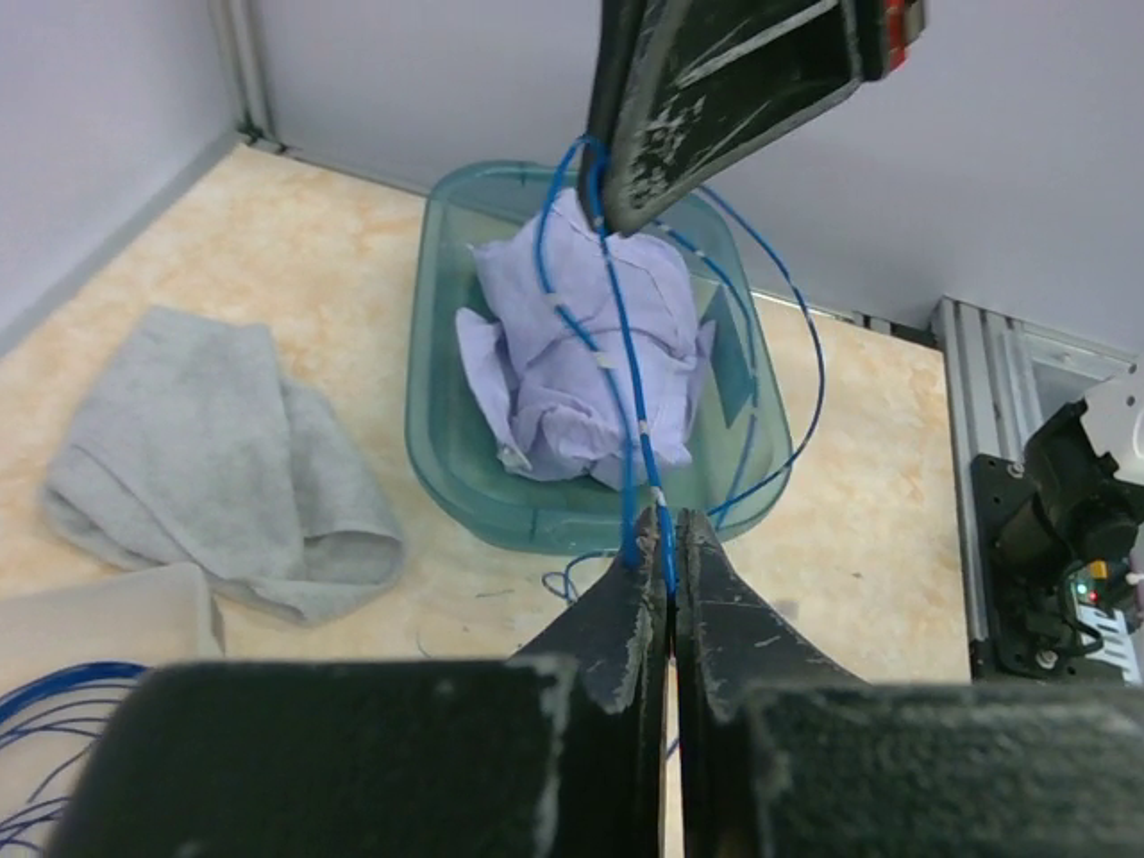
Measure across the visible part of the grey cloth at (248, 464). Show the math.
Real size ~ 21.6 cm
Edge pixels: (78, 411), (388, 508)
Size in the image = sqrt((388 - 78)**2 + (508 - 411)**2) = 325 px
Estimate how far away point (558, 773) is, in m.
0.034
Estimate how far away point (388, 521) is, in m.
0.482
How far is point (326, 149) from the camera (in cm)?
80.5
